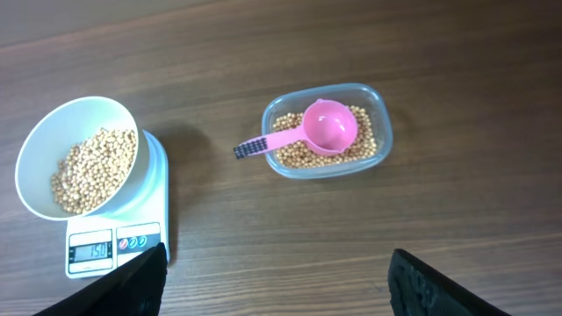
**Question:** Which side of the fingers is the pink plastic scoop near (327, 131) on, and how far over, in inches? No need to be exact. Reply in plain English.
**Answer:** The TCP must translate sideways to align with the pink plastic scoop near (327, 131), by 3 in to the right.

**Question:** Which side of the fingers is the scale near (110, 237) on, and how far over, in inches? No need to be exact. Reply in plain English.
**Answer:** The TCP must translate sideways to align with the scale near (110, 237), by 10 in to the left.

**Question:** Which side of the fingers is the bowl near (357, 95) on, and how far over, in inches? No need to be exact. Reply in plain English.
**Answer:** The TCP must translate sideways to align with the bowl near (357, 95), by 4 in to the right.

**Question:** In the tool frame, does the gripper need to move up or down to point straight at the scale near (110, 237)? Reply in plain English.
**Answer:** In the gripper frame, the vertical direction toward the scale near (110, 237) is down.

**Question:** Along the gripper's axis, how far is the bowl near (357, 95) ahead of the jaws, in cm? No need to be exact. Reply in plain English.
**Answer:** Depth-wise, along the approach, the bowl near (357, 95) lies in front of the fingers by 31 cm.

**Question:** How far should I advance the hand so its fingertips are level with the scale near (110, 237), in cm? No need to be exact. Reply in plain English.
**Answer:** Ignoring sideways offset, the scale near (110, 237) is ahead of the fingertips along the tool axis by 25 cm.

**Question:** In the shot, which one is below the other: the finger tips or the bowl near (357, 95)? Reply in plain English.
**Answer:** In the shot, the finger tips are below the bowl near (357, 95).

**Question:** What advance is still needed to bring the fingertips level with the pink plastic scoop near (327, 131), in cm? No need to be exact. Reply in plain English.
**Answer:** The remaining forward travel before the fingers are even with the pink plastic scoop near (327, 131) is 31 cm.

